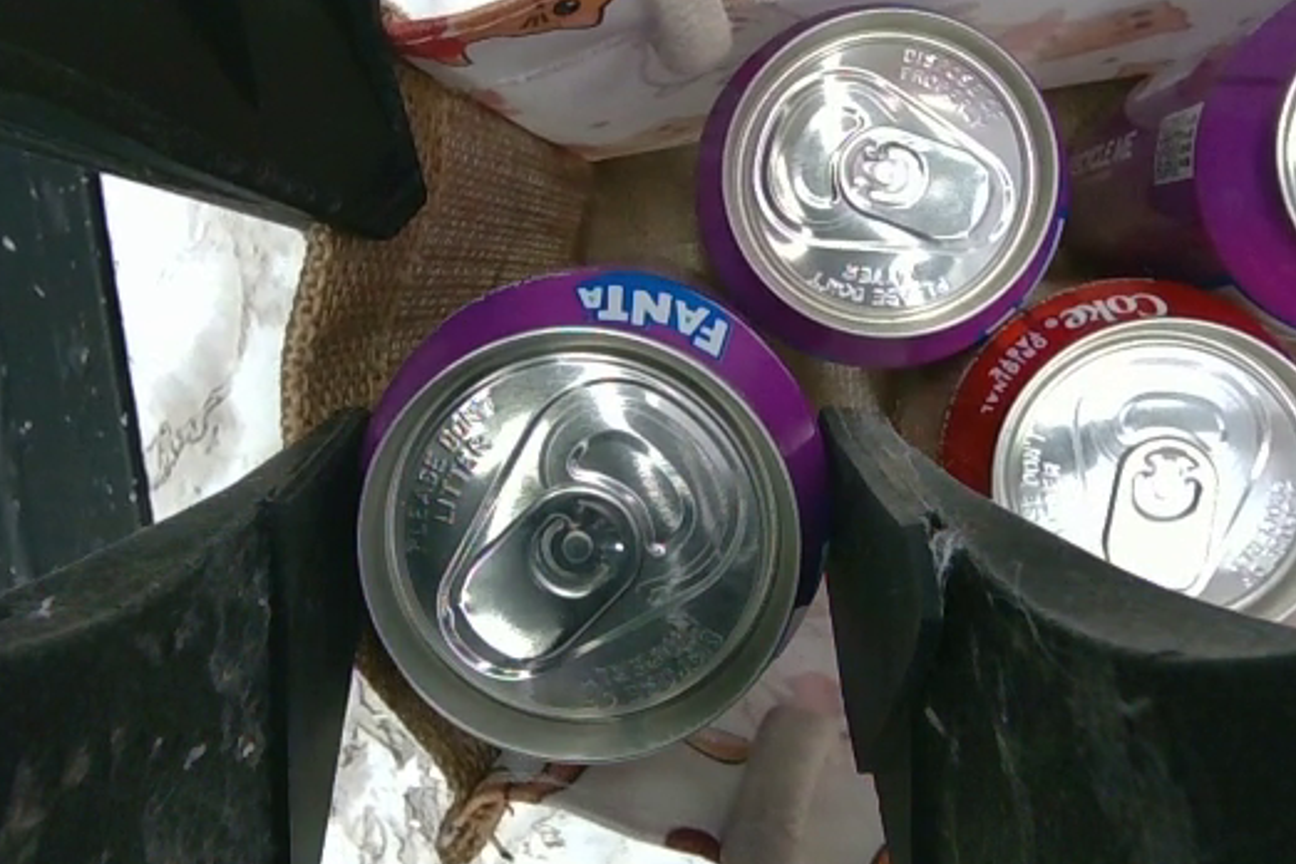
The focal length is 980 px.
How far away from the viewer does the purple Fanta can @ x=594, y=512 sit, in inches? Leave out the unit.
4.6
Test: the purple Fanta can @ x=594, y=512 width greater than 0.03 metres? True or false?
True
